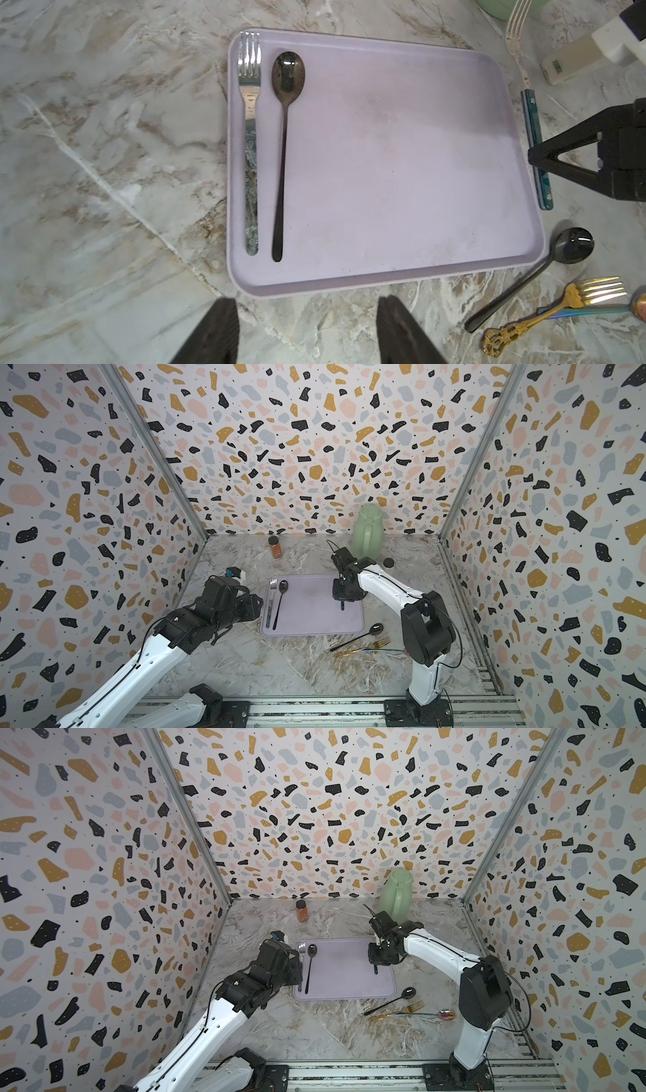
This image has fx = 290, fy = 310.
do i go right to grab the dark spoon seen at (282,154)? Answer yes or no.
Answer:
No
Within 0.035 meters, is the end effector aimed at the silver fork seen at (249,145)? Answer yes or no.
Answer:
No
What's the remaining forward stroke to the dark spoon seen at (282,154), in m?
Answer:
0.206
How far must the end effector move forward until its tips are level with the silver fork seen at (249,145), in m?
Answer:
0.201
